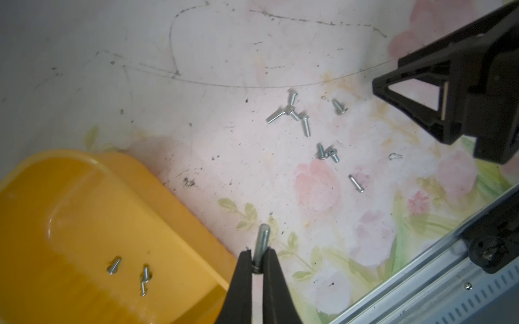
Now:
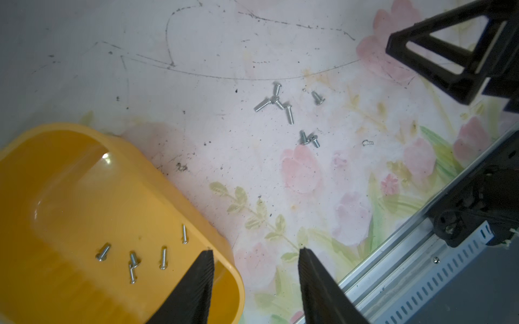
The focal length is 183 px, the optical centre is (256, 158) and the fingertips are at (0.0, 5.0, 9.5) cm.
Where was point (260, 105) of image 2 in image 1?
[273, 116]
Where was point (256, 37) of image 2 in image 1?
[269, 38]
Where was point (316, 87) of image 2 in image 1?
[337, 94]
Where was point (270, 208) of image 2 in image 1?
[282, 226]
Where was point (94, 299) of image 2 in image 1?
[108, 308]
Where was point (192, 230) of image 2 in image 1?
[191, 253]
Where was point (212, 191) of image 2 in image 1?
[220, 207]
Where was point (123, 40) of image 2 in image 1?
[125, 48]
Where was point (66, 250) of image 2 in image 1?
[79, 262]
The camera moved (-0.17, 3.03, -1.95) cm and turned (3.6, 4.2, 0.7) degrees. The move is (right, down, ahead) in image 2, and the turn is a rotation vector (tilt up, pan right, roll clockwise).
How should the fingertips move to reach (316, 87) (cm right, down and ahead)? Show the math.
In image 1: (337, 94)
Lens distortion: small
Corrected for the turn = (337, 94) rotated by (-3.6, -4.2, -0.7) degrees = (319, 107)
Parallax in y = 107 − 87 = 20 px
Pixels from centre = 107 − 158 = -51 px
Depth = (focal length × move down − pixels from centre × move ahead) ÷ parallax = (183 × 3.03 − (-51) × (-1.95)) ÷ 20 = (554.49 − 99.45) ÷ 20 = 455.04 ÷ 20 = 22.8 cm
Right of the camera ≈ 7.5 cm
Down from the camera ≈ -8.3 cm
Offset = (right, down, depth) − fingertips = (7.5, -8.3, 22.8) − (0.0, 5.0, 9.5) = (7.5, -13.3, 13.3) cm
Between the fingers? no
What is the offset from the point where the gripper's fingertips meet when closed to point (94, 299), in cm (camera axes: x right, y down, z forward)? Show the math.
In image 1: (108, 308)
Lens distortion: small
Corrected for the turn = (108, 308) rotated by (-3.6, -4.2, -0.7) degrees = (77, 342)
Parallax in y = 342 − 299 = 43 px
Pixels from centre = 342 − 158 = 184 px
Depth = (focal length × move down − pixels from centre × move ahead) ÷ parallax = (183 × 3.03 − 184 × (-1.95)) ÷ 43 = (554.49 − (-358.8)) ÷ 43 = 913.29 ÷ 43 = 21.2 cm
Right of the camera ≈ -18.9 cm
Down from the camera ≈ 15.4 cm
Offset = (right, down, depth) − fingertips = (-18.9, 15.4, 21.2) − (0.0, 5.0, 9.5) = (-18.9, 10.4, 11.7) cm
Between the fingers? no
